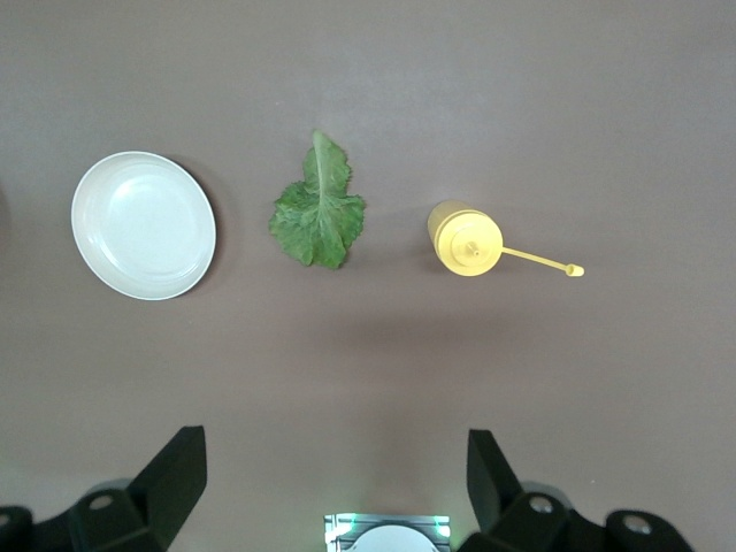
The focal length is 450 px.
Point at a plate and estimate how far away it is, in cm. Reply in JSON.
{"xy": [142, 213], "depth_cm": 60.6}
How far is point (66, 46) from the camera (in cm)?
56.7
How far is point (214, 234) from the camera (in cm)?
59.0
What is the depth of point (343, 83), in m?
0.552
